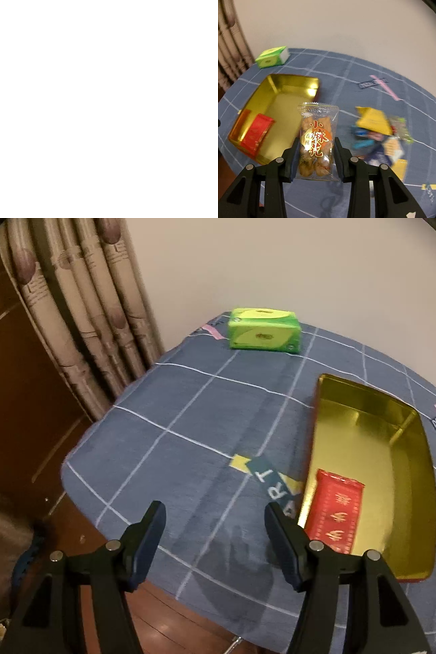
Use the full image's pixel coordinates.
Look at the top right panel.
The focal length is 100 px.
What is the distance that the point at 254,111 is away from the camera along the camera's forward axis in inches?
9.87

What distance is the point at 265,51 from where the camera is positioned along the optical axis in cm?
37.2

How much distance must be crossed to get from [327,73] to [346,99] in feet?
0.41

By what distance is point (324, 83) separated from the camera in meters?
0.32

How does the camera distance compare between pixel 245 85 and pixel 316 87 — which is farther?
pixel 245 85

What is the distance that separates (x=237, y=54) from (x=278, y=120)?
841 mm

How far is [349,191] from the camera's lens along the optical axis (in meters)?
0.15

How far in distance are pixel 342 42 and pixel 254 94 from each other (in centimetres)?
40.7

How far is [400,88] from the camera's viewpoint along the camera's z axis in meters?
0.32

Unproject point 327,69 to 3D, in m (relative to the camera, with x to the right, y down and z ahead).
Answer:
(0.002, -0.145, 0.362)

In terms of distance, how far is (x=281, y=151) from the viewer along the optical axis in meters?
0.20

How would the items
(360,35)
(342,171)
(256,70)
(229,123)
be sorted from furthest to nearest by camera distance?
(256,70) → (360,35) → (229,123) → (342,171)

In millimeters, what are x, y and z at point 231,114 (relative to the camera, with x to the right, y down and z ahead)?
(-340, 15, 253)

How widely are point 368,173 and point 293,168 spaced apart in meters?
0.06

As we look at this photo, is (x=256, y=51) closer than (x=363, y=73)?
No

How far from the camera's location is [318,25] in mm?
358

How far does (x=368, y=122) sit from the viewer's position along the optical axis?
0.641 feet
